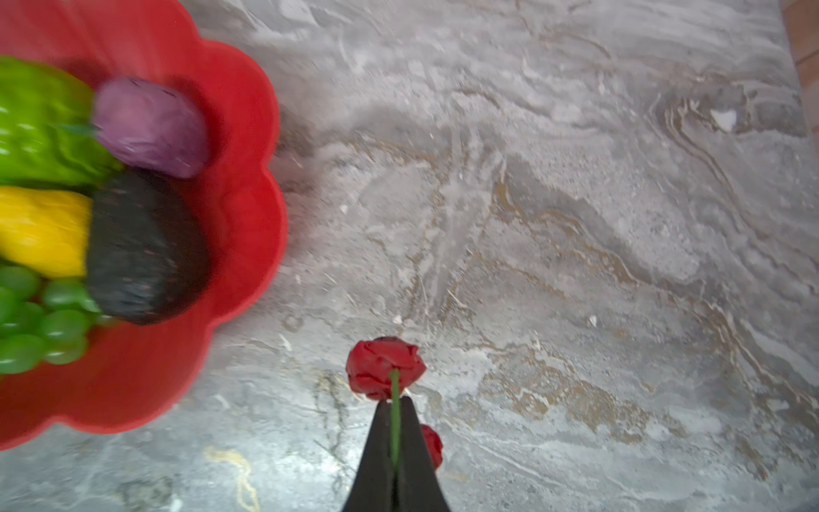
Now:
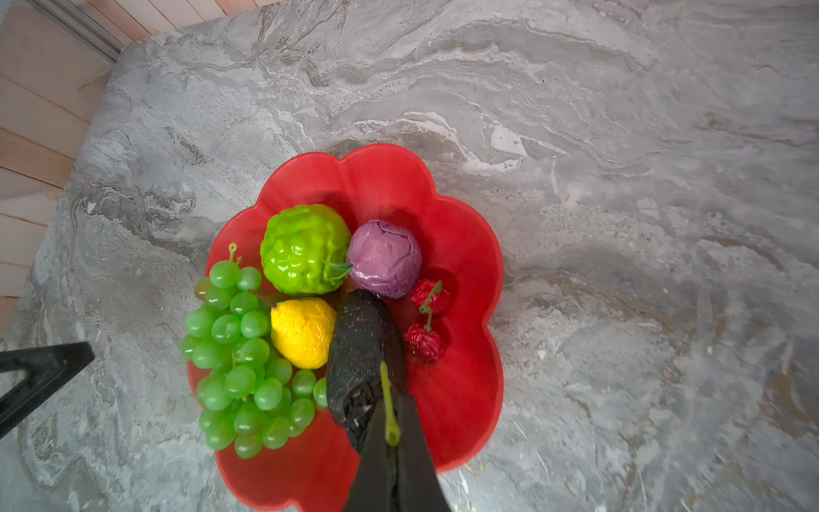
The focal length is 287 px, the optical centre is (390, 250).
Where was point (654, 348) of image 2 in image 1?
[426, 183]
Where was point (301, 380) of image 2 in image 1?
[58, 291]
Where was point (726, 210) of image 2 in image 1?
[467, 68]
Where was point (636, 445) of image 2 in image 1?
[418, 261]
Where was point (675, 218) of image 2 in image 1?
[436, 76]
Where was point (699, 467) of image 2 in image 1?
[457, 262]
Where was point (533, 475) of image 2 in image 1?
[345, 312]
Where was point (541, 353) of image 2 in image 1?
[344, 208]
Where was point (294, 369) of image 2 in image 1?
[42, 279]
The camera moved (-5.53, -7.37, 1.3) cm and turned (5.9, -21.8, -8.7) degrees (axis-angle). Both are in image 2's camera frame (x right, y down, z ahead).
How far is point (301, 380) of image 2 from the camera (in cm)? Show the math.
Same point in image 1: (58, 291)
Lens distortion: small
Without the rotation = (58, 291) rotated by (-5.9, 21.8, 8.7) degrees = (236, 276)
Disparity in y = 276 − 380 = -104 px
Pixels from centre = 276 − 250 = 26 px
Depth = (focal length × move down − pixels from centre × move ahead) / disparity = (287 × (-7.37) − 26 × 1.3) / (-104) = (-2115.19 − 33.8) / (-104) = -2148.99 / (-104) = 20.7 cm
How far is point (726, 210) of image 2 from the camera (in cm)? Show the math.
Same point in image 1: (467, 68)
Lens distortion: small, but non-square pixels can throw off triangulation
Depth by eye ≈ 18.6 cm
